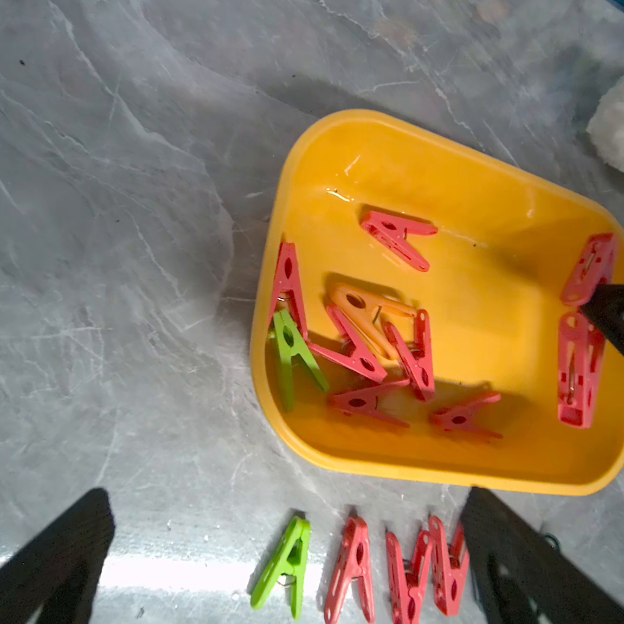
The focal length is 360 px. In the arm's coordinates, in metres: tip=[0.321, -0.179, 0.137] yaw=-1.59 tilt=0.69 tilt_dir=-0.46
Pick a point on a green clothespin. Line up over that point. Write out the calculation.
Green clothespin: at (288, 561)
Going straight down, the gripper lands at: (225, 423)
Offset right in the image ≈ 0.038 m
Offset up in the image ≈ -0.075 m
Image right, in the arm's axes = (cos(yaw), sin(yaw)) = (cos(-1.59), sin(-1.59)) = (-0.019, -1.000)
Image up, in the arm's axes = (-sin(yaw), cos(yaw)) = (1.000, -0.019)
Move = offset right * image right + offset up * image up = 0.038 * (-0.019, -1.000) + (-0.075) * (1.000, -0.019) = (-0.076, -0.037) m
Goal = tip + move = (0.321, -0.179) + (-0.076, -0.037) = (0.245, -0.216) m
Length of the move = sqrt((-0.076)^2 + (-0.037)^2) = 0.085 m
Already lined up (within 0.02 m)? 0.085 >= 0.02, so no
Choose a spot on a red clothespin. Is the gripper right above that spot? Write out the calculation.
Red clothespin: at (389, 227)
Going straight down, the gripper lands at: (225, 423)
Offset right in the image ≈ 0.107 m
Offset up in the image ≈ 0.118 m
Image right, in the arm's axes = (cos(yaw), sin(yaw)) = (cos(-1.59), sin(-1.59)) = (-0.019, -1.000)
Image up, in the arm's axes = (-sin(yaw), cos(yaw)) = (1.000, -0.019)
Move = offset right * image right + offset up * image up = 0.107 * (-0.019, -1.000) + 0.118 * (1.000, -0.019) = (0.116, -0.109) m
Goal = tip + move = (0.321, -0.179) + (0.116, -0.109) = (0.437, -0.288) m
Length of the move = sqrt(0.116^2 + (-0.109)^2) = 0.159 m
Lined up (within 0.02 m)? 0.159 >= 0.02, so no
